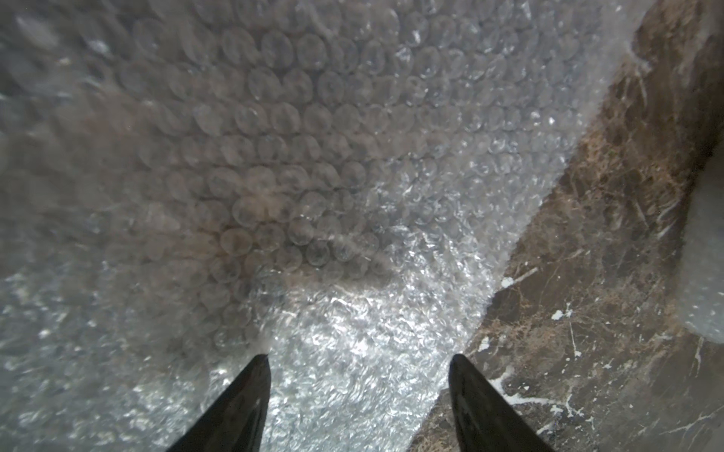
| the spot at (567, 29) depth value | 11 cm |
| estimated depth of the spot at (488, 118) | 11 cm |
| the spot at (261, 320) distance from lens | 10 cm |
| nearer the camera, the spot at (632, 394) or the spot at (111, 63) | the spot at (111, 63) |
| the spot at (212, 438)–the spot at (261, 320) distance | 4 cm |
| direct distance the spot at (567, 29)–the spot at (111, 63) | 17 cm |
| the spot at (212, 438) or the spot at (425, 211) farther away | the spot at (425, 211) |
